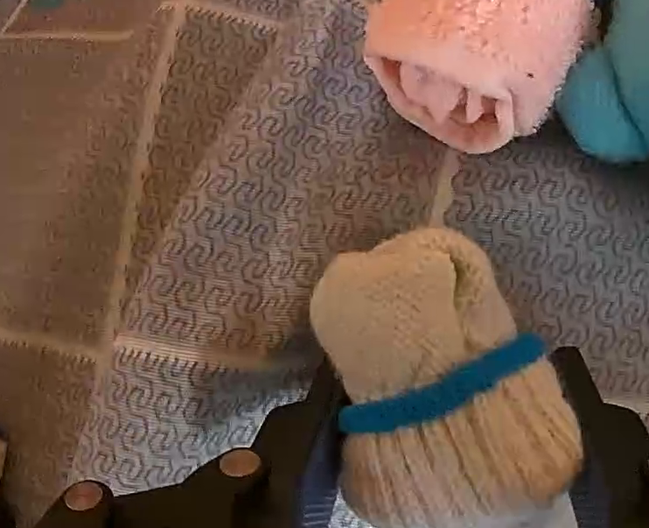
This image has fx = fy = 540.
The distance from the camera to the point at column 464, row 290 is 96 mm.
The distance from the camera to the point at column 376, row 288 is 97 mm.
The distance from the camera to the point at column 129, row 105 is 149 mm.
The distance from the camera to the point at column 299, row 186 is 133 mm.
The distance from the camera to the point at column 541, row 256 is 121 mm.
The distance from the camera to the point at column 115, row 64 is 157 mm.
